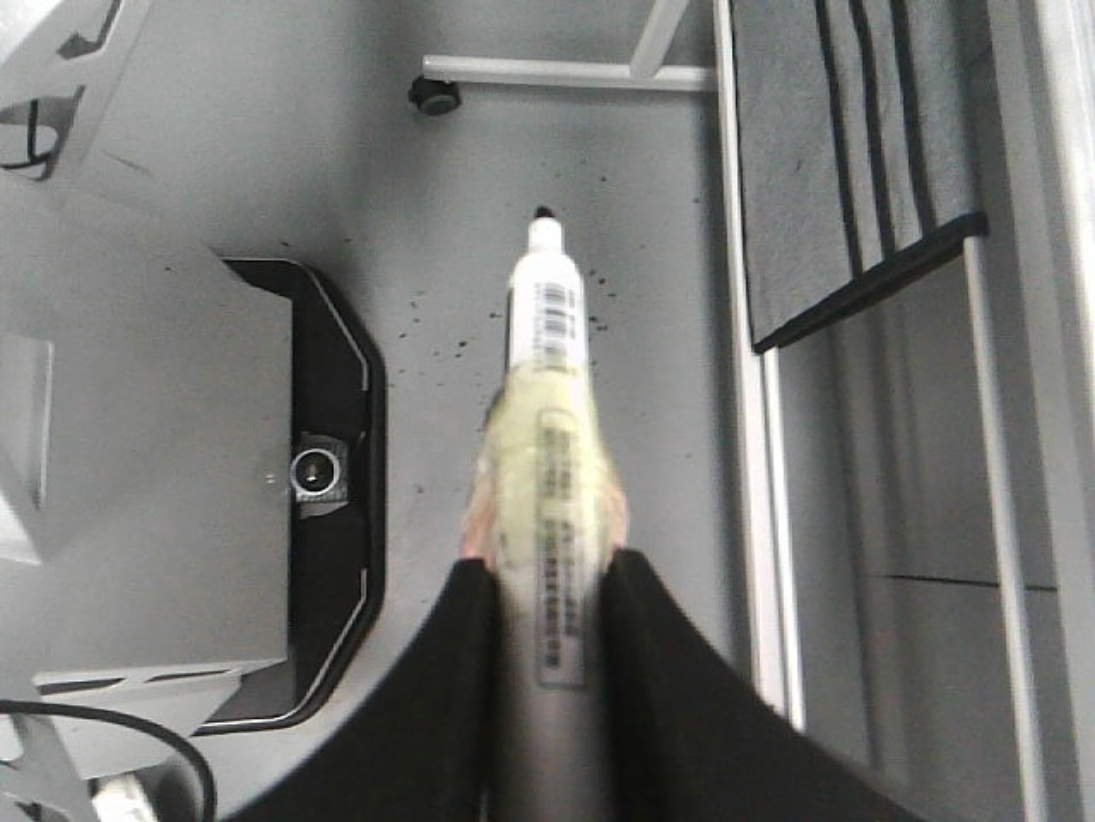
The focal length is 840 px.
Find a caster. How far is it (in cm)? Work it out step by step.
Pixel: (435, 98)
Edges: (409, 92), (459, 103)
Size in the image = sqrt((459 - 409)**2 + (103 - 92)**2) = 51 px
Real size ~ 6.8 cm
Depth = focal length * real size / size in the image = 840 * 6.8 / 51 = 112.0 cm
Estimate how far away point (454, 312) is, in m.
1.092
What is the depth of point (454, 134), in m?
1.134
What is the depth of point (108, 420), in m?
0.580
